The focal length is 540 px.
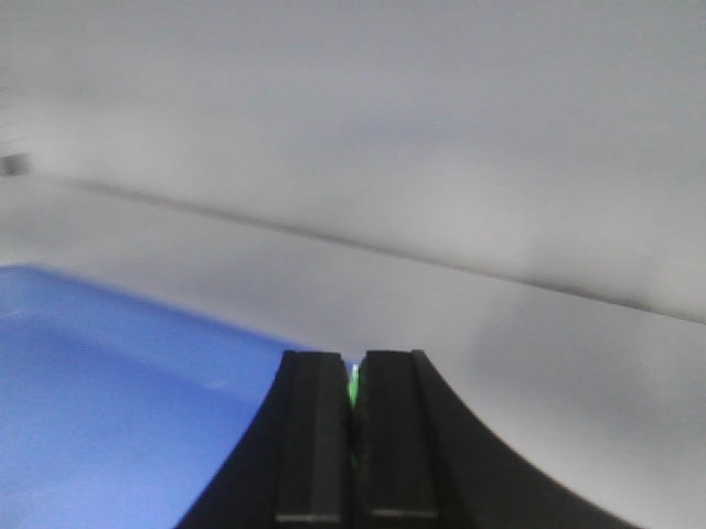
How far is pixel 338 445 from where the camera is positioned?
3.50 inches

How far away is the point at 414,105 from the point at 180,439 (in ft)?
0.93

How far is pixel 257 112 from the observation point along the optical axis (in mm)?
486

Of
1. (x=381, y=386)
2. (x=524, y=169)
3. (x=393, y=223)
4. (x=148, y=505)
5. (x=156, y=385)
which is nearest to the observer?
(x=381, y=386)

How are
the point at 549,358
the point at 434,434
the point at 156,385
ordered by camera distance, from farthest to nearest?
1. the point at 549,358
2. the point at 156,385
3. the point at 434,434

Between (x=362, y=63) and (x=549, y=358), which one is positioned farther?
(x=362, y=63)

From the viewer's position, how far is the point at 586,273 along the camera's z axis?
1.342 feet

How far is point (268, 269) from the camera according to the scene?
451 millimetres

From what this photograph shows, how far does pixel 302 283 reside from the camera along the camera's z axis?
429mm

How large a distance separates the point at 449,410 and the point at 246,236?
429 mm

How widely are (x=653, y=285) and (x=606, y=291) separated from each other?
31mm

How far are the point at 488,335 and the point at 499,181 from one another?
0.12 meters

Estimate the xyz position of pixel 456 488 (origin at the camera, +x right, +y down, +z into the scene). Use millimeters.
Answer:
(13, 31, 70)

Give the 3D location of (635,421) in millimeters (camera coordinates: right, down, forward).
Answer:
(155, 95, 299)

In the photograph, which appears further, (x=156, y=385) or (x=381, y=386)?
(x=156, y=385)

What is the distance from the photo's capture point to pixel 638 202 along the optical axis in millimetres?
373

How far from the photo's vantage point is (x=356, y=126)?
1.465 ft

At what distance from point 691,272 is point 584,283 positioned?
69 millimetres

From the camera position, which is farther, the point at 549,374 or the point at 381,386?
the point at 549,374

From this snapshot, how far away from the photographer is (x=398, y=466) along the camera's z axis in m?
0.09

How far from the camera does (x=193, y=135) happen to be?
0.53 metres

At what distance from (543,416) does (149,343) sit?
237 mm

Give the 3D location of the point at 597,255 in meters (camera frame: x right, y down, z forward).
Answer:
(0.180, 0.006, 0.399)
